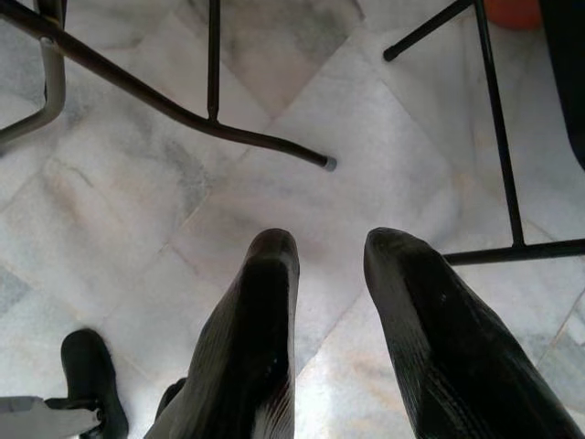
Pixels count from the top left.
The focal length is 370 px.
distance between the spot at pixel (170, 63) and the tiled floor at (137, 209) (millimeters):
301
